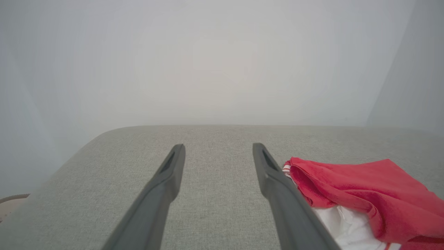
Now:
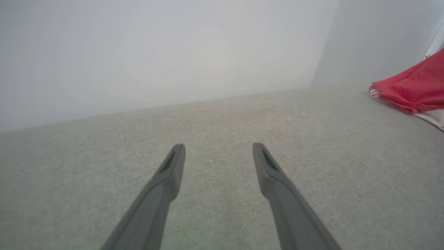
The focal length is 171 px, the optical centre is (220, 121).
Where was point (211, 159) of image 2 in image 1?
[271, 151]
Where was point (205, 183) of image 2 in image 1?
hidden
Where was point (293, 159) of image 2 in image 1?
[320, 161]
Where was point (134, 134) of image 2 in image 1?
[229, 133]
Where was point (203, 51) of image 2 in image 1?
[270, 90]
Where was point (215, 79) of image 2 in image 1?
[276, 110]
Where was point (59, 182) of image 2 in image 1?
[198, 146]
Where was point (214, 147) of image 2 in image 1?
[273, 147]
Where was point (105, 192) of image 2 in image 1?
[220, 153]
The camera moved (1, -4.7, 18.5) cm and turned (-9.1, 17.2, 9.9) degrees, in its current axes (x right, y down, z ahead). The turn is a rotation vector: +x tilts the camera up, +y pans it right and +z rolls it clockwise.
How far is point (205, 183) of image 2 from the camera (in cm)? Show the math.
Same point in image 1: hidden, so can't triangulate
Depth by eye ≈ 16.8 cm
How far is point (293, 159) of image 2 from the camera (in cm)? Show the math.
Same point in image 1: (320, 161)
Lens distortion: small
With the camera's turn undone = (320, 161) rotated by (9.1, -17.2, -9.9) degrees = (261, 119)
Disparity in y = 119 - 159 = -40 px
Pixels from centre = 119 - 121 = -2 px
Depth = (focal length × move down - pixels from centre × move ahead) / disparity = (171 × (-4.7) - (-2) × 18.5) / (-40) = (-803.7 - (-37)) / (-40) = -766.7 / (-40) = 19.2 cm
